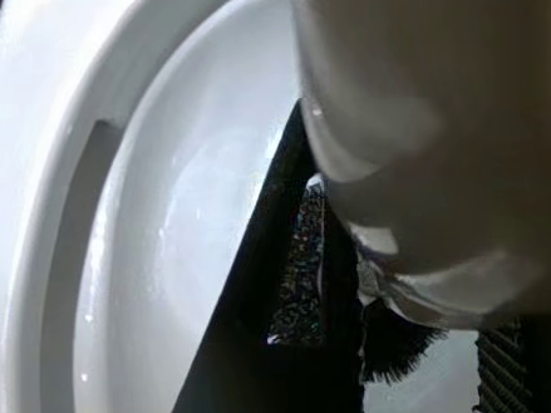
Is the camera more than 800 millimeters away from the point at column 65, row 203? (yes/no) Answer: no
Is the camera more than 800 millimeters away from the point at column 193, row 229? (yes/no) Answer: no
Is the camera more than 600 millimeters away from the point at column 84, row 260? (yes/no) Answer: no
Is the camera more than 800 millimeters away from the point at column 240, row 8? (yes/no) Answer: no
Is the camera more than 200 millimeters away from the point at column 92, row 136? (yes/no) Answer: yes
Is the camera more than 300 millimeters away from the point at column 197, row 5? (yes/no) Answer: yes
